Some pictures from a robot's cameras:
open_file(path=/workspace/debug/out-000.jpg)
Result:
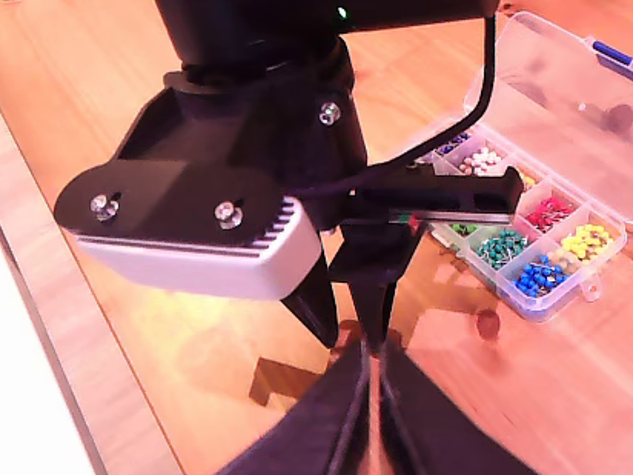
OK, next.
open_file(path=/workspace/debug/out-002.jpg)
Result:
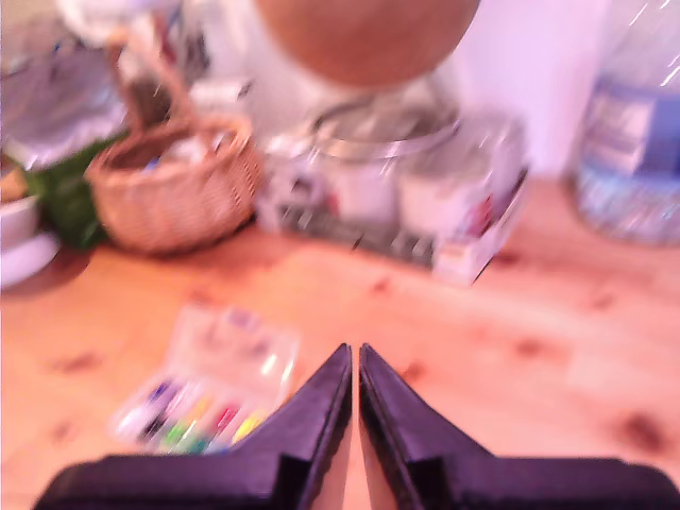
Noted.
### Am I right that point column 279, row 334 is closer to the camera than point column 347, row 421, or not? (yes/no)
No

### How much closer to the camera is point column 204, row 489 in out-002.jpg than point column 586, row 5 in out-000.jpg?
39.1cm

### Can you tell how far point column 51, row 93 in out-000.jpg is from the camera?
About 53.1cm

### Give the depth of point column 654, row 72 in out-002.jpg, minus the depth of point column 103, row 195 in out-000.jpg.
22.4cm

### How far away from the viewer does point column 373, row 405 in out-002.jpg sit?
About 9.9cm

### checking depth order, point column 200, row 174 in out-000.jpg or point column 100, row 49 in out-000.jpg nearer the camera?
Point column 200, row 174 in out-000.jpg

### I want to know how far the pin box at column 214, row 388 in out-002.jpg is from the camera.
About 42.0cm

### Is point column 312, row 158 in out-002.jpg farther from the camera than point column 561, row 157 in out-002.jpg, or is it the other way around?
Point column 561, row 157 in out-002.jpg

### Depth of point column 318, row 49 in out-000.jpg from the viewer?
About 22.6cm

